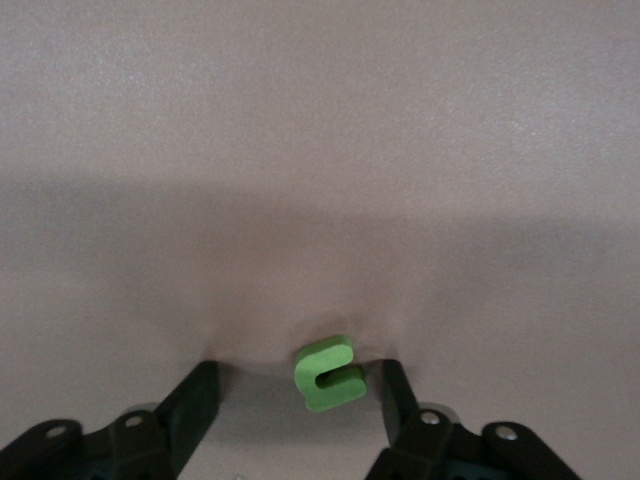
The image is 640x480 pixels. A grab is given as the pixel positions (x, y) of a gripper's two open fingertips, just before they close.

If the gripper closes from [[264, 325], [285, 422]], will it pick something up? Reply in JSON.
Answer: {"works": false, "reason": "slips"}

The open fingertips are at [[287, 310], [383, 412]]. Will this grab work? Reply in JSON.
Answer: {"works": true}

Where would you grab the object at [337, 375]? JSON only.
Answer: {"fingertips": [[271, 387], [386, 349]]}

